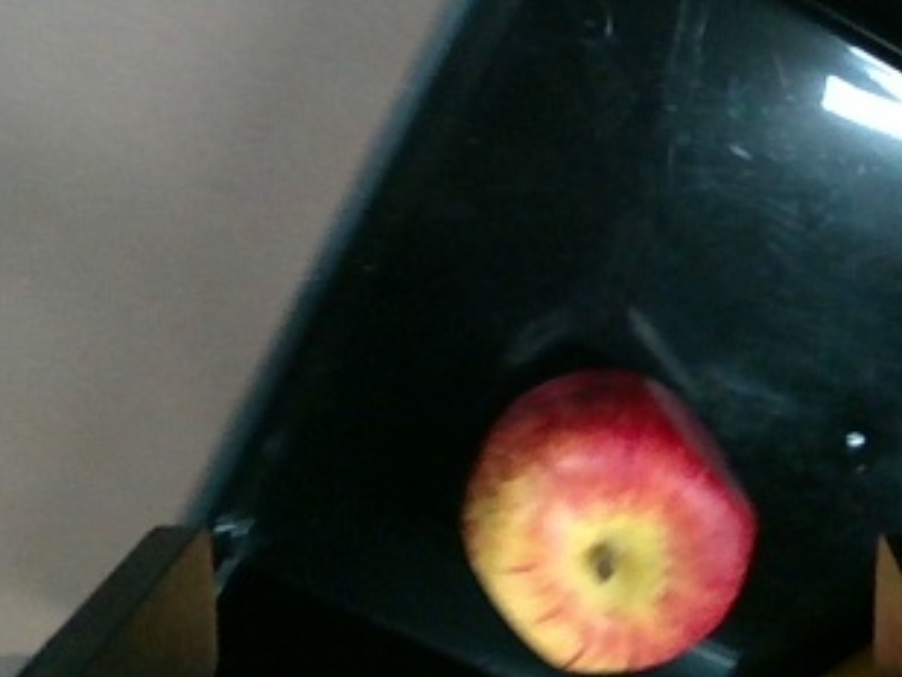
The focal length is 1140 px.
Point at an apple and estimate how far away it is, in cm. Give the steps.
Pixel: (611, 526)
Endpoints: (527, 391), (678, 654)
Span in the image = √((678 − 527)² + (654 − 391)²) = 303 px
Real span ≈ 7.4 cm
Depth = focal length × real span ÷ span in the image = 1140 × 7.4 ÷ 303 = 27.8 cm
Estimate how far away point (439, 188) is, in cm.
31.7
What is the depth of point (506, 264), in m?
0.322
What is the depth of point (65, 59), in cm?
30.6
